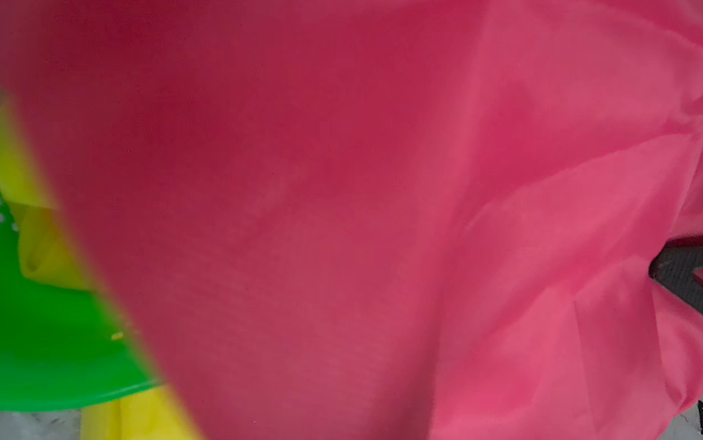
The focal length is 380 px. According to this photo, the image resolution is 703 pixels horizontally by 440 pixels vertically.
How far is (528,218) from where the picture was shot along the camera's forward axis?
0.356 ft

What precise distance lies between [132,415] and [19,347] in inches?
3.28

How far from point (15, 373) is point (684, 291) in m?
0.25

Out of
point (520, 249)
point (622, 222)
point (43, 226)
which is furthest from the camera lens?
point (43, 226)

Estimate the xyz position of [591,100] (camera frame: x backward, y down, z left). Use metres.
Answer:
(-0.106, -0.034, -0.072)

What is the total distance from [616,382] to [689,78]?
0.369 ft

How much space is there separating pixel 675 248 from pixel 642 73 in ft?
0.26

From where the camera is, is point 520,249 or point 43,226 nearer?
point 520,249

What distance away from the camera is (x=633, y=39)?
10.7 centimetres

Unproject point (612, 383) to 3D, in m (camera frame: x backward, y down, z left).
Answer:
(-0.146, 0.063, -0.108)

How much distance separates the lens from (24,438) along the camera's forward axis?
0.20 m

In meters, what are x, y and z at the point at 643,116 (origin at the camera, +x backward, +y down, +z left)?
(-0.119, -0.033, -0.100)

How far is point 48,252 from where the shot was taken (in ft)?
0.62

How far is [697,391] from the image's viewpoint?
0.16m

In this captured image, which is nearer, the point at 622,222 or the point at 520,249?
the point at 520,249

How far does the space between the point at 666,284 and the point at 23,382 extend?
0.24 m

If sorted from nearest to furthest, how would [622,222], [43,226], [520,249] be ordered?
[520,249] → [622,222] → [43,226]

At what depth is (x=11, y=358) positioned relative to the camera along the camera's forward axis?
13.9 cm

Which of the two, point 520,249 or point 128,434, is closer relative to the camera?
point 520,249

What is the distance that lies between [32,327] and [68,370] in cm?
3.0

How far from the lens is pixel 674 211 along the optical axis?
14.1cm

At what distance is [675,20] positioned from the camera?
0.11m

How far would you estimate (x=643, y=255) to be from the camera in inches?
5.88
